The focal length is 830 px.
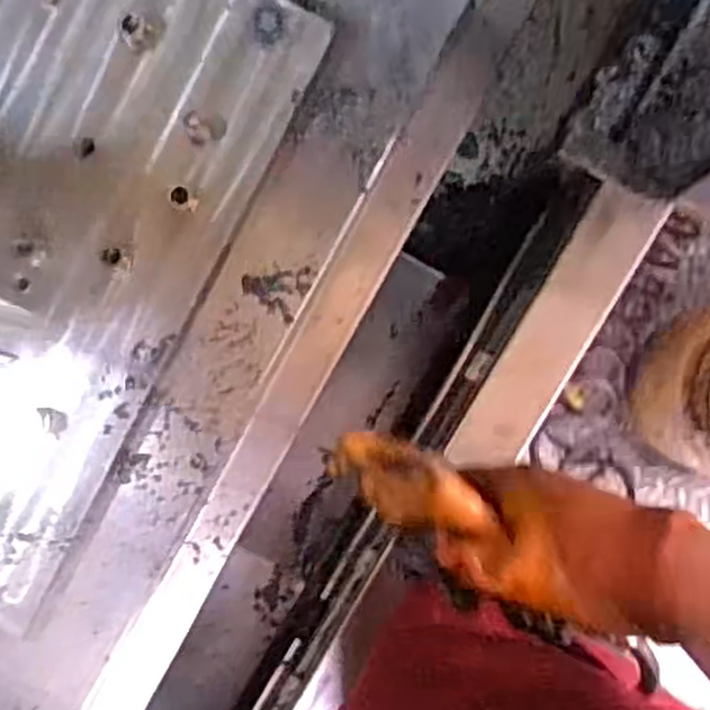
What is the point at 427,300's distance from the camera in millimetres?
1106

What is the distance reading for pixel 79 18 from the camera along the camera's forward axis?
0.715 meters

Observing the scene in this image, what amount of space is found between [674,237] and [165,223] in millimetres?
946

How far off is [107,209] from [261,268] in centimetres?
14.1

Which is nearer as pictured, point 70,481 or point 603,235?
point 70,481

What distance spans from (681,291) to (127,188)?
3.272 ft

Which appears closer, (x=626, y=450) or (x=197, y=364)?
(x=197, y=364)

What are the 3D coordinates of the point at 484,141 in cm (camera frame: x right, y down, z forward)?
(17.5, -29.6, 128.8)

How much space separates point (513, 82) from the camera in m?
1.301

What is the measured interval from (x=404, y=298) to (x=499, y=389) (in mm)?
292

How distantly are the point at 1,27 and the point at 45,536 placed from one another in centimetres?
43.8

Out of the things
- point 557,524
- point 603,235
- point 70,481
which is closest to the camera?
point 557,524

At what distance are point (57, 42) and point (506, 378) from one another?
50.6cm

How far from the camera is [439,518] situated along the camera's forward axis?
1.330 ft

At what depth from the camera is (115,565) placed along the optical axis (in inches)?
28.70

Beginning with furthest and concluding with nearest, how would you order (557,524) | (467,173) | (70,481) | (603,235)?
(467,173), (603,235), (70,481), (557,524)

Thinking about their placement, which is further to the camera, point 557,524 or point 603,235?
point 603,235

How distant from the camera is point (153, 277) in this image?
722 millimetres

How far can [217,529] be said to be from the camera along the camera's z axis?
0.833 meters

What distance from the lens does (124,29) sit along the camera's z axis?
0.704 m

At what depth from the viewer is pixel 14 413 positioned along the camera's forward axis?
70.3 cm

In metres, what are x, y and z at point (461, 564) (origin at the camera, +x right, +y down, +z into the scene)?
(0.051, 0.105, 0.406)

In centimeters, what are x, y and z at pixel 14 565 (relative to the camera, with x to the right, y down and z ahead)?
(-31.2, 19.1, 70.2)
